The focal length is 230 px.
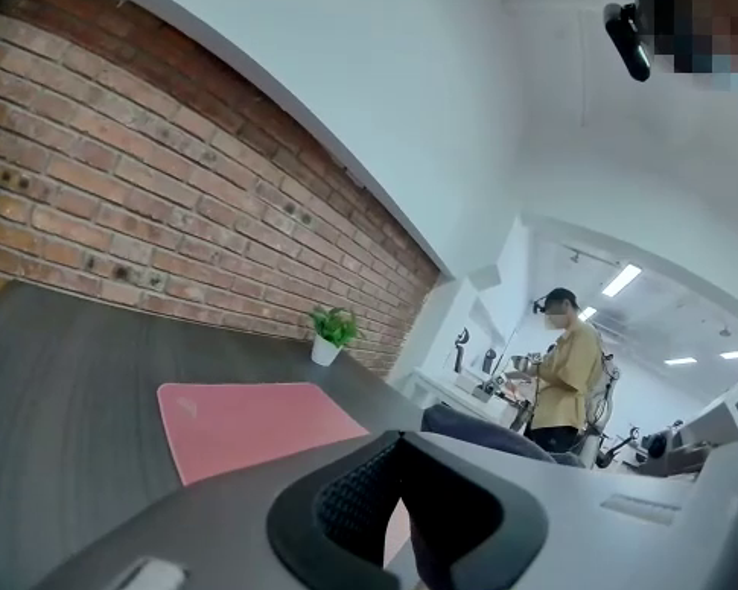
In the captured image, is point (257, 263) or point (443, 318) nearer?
point (257, 263)

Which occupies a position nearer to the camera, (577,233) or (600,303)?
(577,233)

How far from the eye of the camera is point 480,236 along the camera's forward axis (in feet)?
4.958

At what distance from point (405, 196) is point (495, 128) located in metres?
0.961

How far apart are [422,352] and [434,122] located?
1303 mm

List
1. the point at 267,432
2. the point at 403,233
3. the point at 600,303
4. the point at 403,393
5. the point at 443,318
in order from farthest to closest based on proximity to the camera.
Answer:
the point at 600,303
the point at 443,318
the point at 403,393
the point at 403,233
the point at 267,432

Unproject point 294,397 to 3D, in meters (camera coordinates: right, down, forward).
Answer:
(-0.186, 0.245, 0.515)

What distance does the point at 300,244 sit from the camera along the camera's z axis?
0.812 m

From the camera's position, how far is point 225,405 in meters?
0.376

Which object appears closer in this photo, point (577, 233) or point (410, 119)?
point (410, 119)

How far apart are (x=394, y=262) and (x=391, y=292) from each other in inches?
6.91

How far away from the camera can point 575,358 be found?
36.49 inches

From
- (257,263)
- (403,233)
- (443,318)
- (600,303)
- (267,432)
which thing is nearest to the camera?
(267,432)

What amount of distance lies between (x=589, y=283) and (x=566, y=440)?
3.744 m

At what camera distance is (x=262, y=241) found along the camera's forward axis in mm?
715

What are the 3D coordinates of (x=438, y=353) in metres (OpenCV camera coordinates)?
(0.510, 0.427, 1.583)

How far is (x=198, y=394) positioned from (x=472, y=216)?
4.977ft

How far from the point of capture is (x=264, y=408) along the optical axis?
1.388 ft

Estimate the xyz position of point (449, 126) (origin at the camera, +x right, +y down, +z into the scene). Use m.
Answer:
(0.343, -0.781, 0.903)

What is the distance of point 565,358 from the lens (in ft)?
3.245

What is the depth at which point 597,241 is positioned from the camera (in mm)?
1122

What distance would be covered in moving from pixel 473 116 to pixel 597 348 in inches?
56.96

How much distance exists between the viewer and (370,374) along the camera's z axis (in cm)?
92.3
